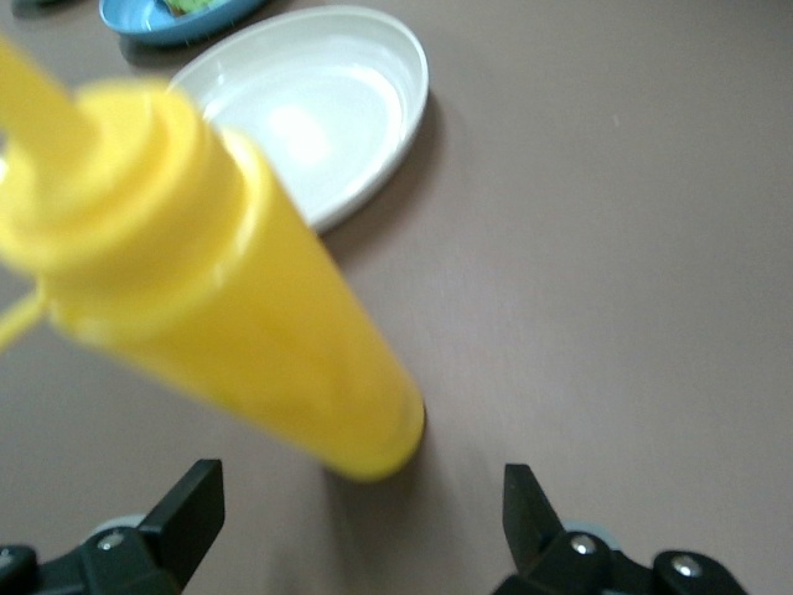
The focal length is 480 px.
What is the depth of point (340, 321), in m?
0.112
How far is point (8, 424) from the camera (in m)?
0.253
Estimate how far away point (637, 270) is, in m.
0.202
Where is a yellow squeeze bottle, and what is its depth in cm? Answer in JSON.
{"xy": [171, 257], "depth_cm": 7.2}
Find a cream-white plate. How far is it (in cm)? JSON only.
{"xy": [326, 86], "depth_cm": 31.3}
